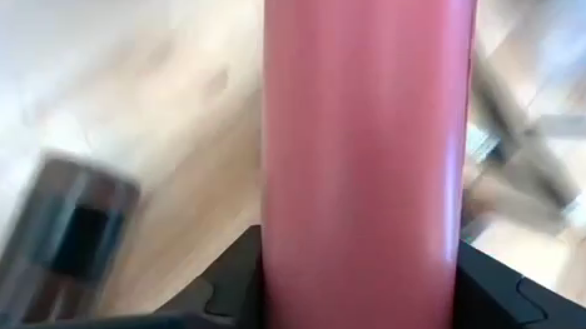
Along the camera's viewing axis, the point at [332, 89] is 7.1 centimeters out.
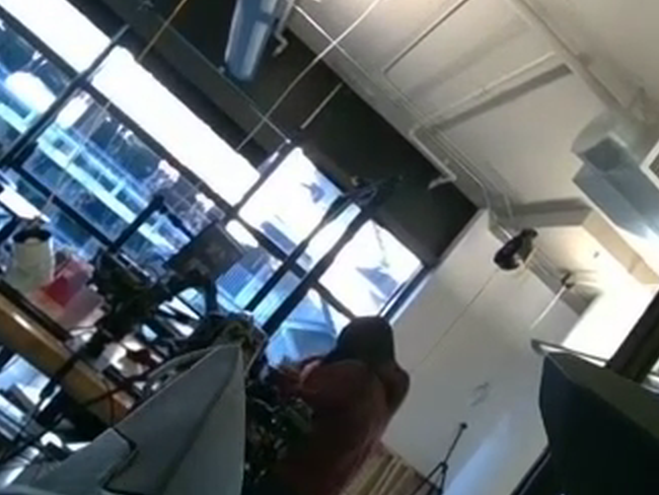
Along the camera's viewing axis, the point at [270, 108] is 492.3 centimeters out.
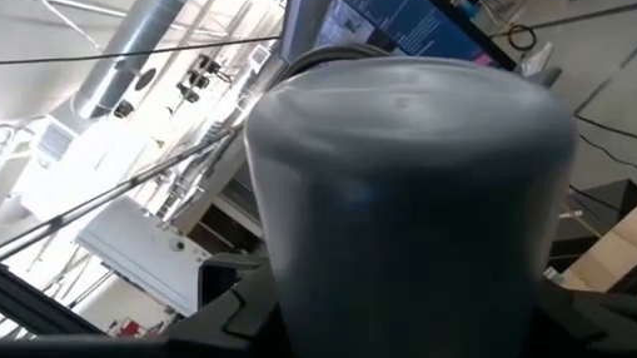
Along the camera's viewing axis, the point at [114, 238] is 321.3 centimeters out.
